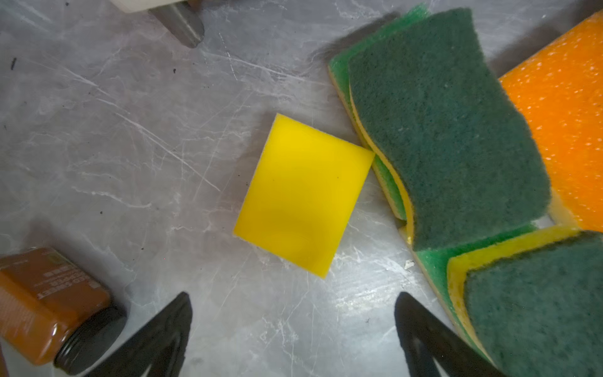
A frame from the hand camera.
Which side of the dark-green sponge @ 440,118 needs a block so the plain yellow foam sponge @ 312,169 can't slide sideways into it, right or left, from the camera's view? Answer in JSON. -> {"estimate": "left"}
One statement says the dark-green sponge @ 440,118 is right of the image centre; another says it is left. Which should be rejected, the first or the second? Answer in JSON. -> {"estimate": "the second"}
